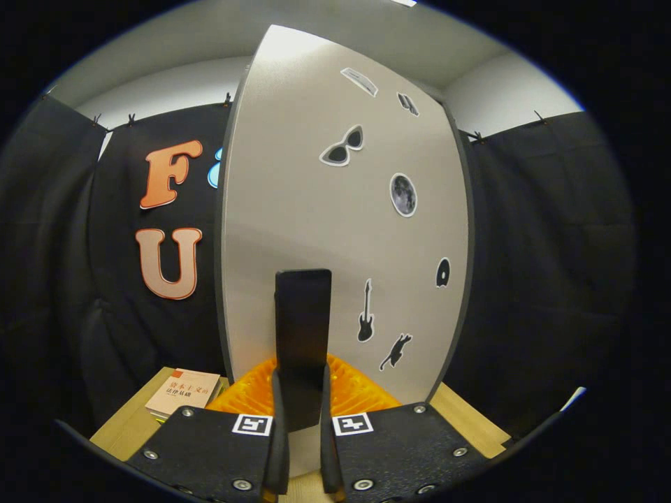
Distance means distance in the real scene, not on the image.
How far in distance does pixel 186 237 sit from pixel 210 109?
0.627m

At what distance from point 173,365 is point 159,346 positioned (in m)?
0.100

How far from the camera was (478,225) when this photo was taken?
35.32 inches

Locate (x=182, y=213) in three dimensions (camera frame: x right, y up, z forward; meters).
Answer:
(-0.493, 0.151, 0.621)

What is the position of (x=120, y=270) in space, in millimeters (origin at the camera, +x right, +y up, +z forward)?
(-776, -69, 558)

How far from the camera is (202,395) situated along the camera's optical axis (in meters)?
0.408

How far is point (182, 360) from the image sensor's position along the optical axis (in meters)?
0.615

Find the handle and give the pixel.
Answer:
(302, 334)

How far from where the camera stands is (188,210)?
2.051 ft

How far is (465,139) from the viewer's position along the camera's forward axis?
0.922 m

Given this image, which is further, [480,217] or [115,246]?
[480,217]

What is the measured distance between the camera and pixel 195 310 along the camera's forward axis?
63.3 cm

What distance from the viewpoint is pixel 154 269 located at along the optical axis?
0.593 m

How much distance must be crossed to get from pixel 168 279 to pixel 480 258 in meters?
1.249

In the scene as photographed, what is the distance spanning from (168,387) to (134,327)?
14.54 inches

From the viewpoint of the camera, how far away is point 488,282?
0.903 meters

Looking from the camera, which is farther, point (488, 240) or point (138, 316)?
point (488, 240)

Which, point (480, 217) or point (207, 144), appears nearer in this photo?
point (207, 144)

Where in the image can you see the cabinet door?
(337, 230)
